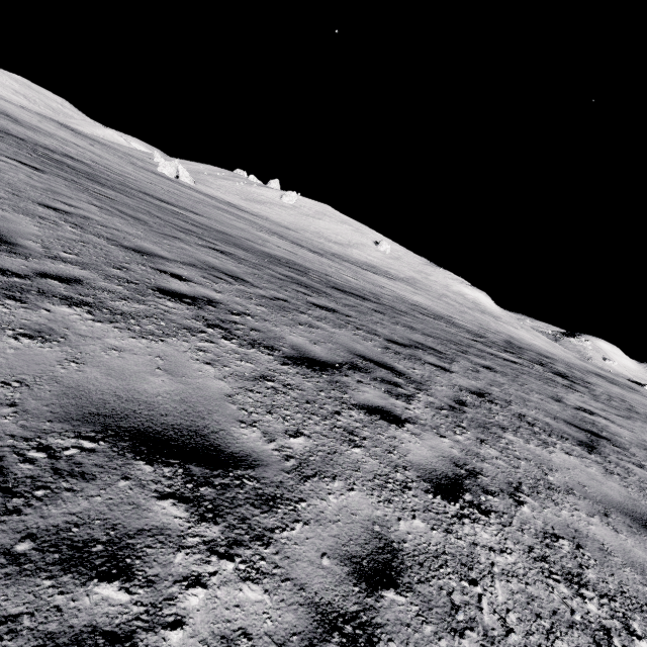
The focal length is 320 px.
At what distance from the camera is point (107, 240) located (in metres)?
5.87

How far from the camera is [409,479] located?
9.00 feet

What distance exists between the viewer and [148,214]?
35.8 feet

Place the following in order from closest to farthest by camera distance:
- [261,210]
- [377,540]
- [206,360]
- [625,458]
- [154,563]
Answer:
[154,563] < [377,540] < [206,360] < [625,458] < [261,210]

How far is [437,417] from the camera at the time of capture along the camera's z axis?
438 centimetres

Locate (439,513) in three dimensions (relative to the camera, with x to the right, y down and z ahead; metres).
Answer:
(0.89, 1.46, 2.49)

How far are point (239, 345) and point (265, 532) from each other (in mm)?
2443

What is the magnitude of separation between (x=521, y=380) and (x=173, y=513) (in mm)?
11478

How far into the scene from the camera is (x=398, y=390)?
4.73 metres

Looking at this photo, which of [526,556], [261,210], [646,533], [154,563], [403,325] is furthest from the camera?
[261,210]

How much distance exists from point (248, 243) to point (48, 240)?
11.6 m

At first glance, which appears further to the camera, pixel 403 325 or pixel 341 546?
pixel 403 325

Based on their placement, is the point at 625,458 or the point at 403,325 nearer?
the point at 625,458

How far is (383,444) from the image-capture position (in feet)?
10.2

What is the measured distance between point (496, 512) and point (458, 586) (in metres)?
1.16

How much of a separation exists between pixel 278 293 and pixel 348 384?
404cm

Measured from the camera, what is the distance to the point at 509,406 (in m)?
6.55

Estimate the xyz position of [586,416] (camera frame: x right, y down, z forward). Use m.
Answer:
(7.61, 2.67, 9.35)

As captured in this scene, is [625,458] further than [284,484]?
Yes

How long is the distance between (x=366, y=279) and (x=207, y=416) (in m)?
25.1

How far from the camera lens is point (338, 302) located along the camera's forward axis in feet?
32.9

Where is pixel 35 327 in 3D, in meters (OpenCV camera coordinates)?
(-2.28, 0.03, 2.57)

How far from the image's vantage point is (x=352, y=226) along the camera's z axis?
78438 millimetres
